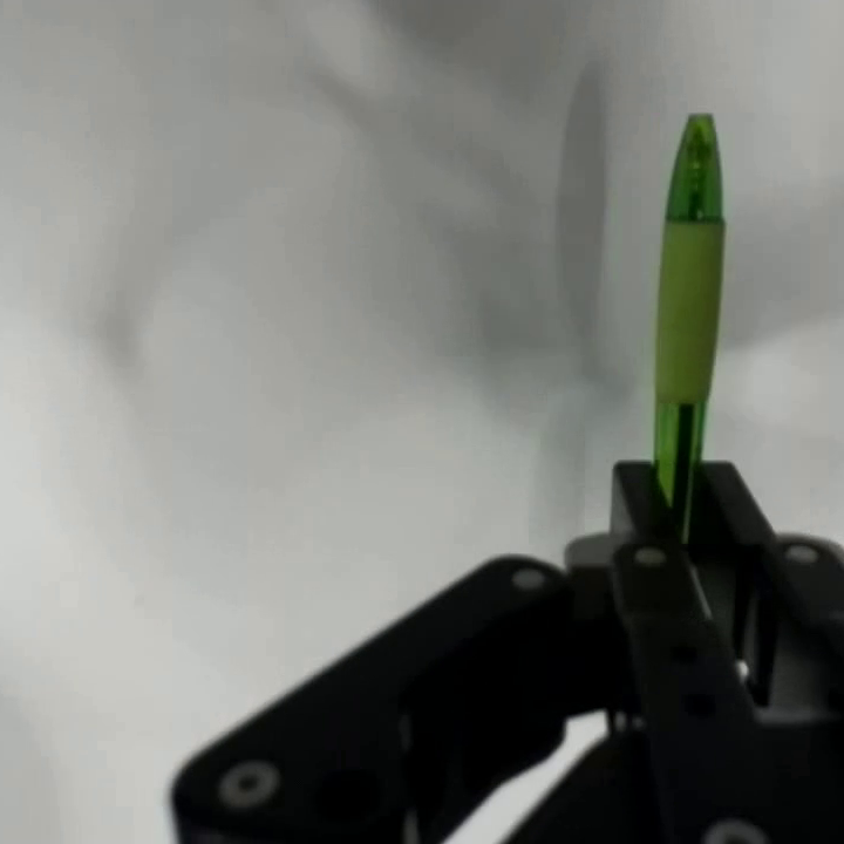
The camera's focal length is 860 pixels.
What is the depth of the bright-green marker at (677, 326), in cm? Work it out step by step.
Real size ~ 1.1 cm
Endpoints: (655, 325), (718, 329)
Size in pixels = sqrt((718 - 655)**2 + (329 - 325)**2) = 63 px
Distance = focal length * real size / size in pixels = 860 * 1.1 / 63 = 15.0 cm
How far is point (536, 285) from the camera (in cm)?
21.7
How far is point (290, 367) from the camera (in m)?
0.228
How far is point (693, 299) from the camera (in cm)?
14.3
